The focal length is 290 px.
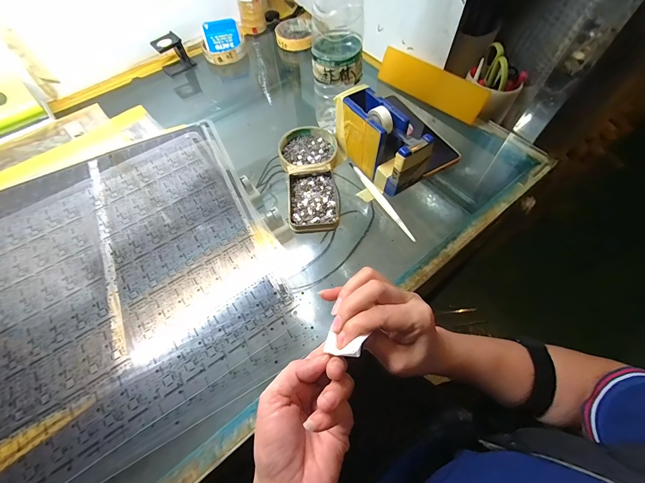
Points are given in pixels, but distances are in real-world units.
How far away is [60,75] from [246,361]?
0.60 m

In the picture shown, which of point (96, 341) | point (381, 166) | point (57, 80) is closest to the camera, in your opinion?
point (96, 341)

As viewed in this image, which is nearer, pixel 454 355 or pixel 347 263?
pixel 454 355

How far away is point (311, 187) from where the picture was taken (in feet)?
1.28

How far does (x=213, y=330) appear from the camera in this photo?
301 millimetres

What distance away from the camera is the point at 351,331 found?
0.748 ft

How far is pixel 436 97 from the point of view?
47.2cm

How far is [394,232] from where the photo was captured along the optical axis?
0.56 m

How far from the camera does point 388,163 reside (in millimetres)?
373

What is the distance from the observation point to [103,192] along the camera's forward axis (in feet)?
1.31

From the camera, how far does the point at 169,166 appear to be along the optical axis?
42.1cm

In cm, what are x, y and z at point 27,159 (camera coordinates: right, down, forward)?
(-44.8, -12.5, 44.5)

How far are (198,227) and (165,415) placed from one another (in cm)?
20.2

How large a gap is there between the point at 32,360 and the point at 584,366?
0.56m

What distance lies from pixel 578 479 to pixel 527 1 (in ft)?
1.90

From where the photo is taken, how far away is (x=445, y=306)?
112.6 cm

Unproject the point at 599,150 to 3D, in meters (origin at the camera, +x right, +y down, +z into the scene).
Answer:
(0.782, -0.258, 0.827)

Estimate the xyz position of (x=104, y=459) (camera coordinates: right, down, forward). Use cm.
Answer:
(-19.0, 19.0, 25.5)

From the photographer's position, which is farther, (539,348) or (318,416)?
(539,348)

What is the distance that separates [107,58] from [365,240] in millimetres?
581

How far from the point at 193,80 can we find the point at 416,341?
63.4 centimetres

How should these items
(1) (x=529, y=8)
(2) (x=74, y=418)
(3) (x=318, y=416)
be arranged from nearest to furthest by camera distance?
(3) (x=318, y=416) → (2) (x=74, y=418) → (1) (x=529, y=8)

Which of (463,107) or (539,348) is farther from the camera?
(463,107)
